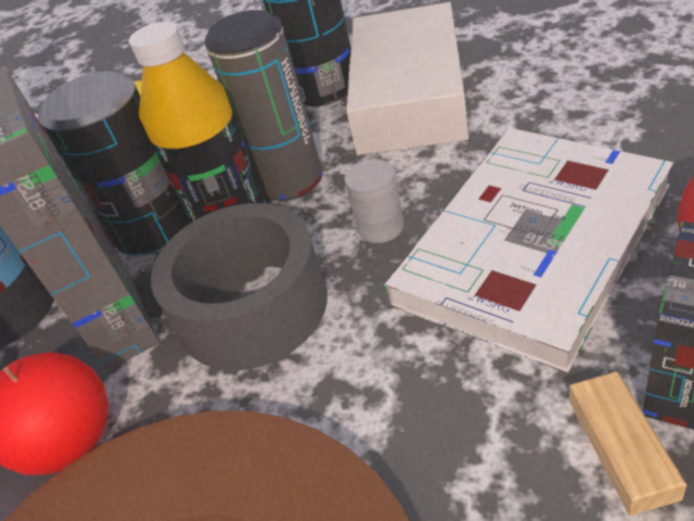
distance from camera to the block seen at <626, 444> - 33 centimeters
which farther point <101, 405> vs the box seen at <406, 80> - the box seen at <406, 80>
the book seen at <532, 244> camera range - 43 centimeters
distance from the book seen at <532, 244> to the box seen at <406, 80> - 19 centimeters
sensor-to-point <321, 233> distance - 51 centimeters
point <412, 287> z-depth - 43 centimeters
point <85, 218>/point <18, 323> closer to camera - point <85, 218>
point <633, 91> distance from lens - 56 centimeters
